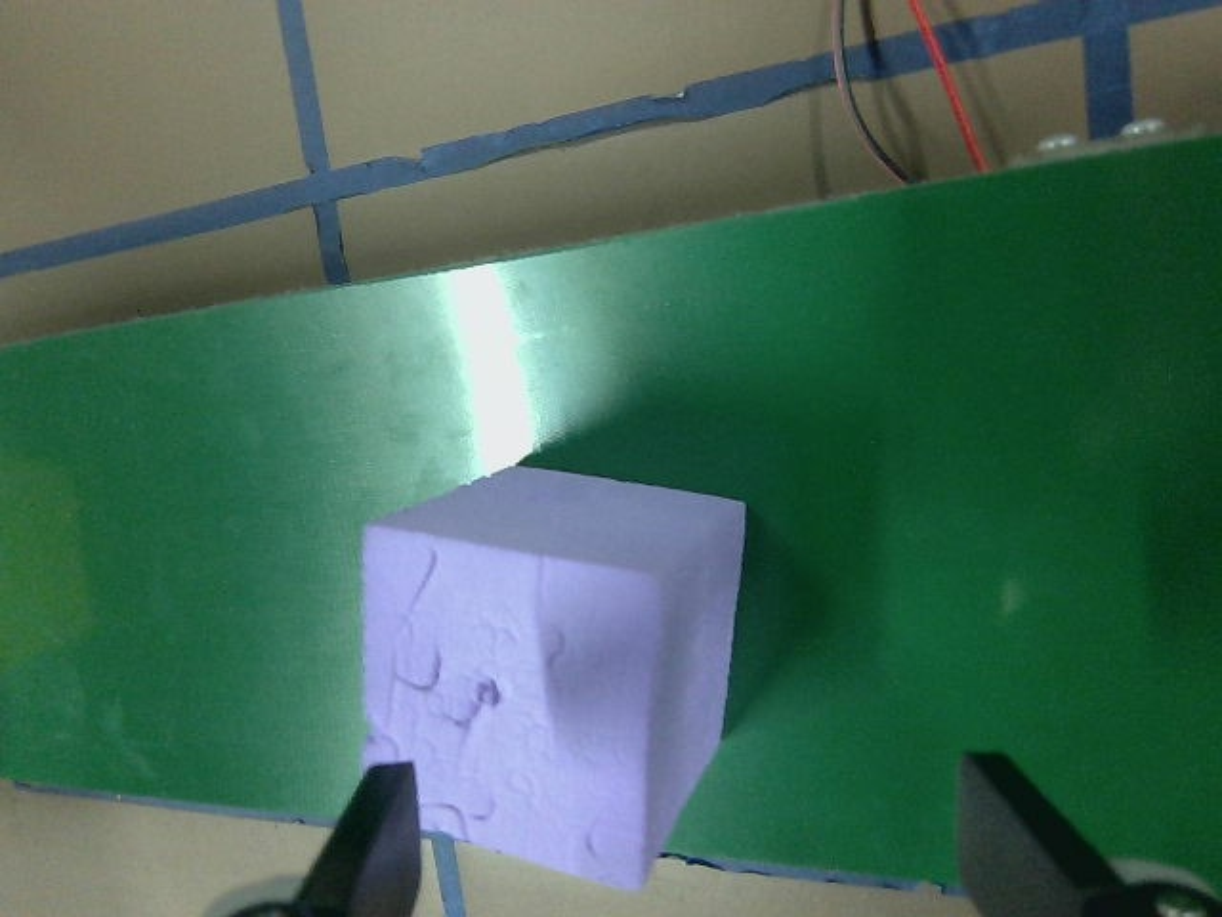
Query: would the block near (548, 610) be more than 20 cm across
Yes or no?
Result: No.
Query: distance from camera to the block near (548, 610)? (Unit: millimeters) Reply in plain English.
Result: The block near (548, 610) has a depth from the camera of 155 mm.
